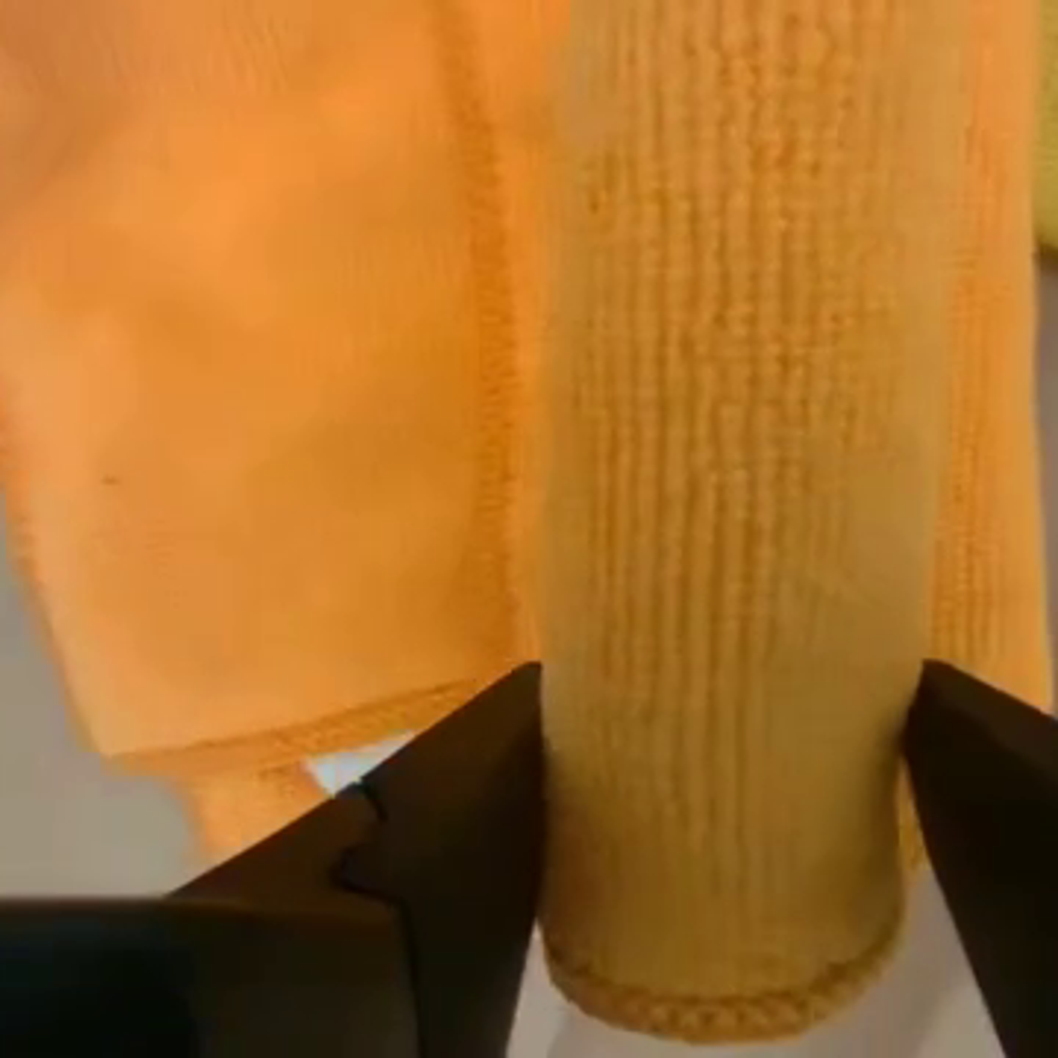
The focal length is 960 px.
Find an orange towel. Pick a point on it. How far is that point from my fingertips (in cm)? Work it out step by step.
Where the fingertips would meet: at (751, 696), depth ≈ 10.9 cm
Orange towel: at (727, 530), depth ≈ 8.0 cm
Forward = object depth − fingertip depth = 8.0 − 10.9 = -2.9 cm
Right of the fingertips ≈ -0.5 cm
Down from the fingertips ≈ -1.9 cm
Straight-line distance = √(forward² + right² + down²) = √((-2.9)² + (-0.5)² + (-1.9)²) = 3.5 cm
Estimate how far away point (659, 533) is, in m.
0.080
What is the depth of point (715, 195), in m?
0.076
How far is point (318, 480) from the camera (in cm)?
12.6
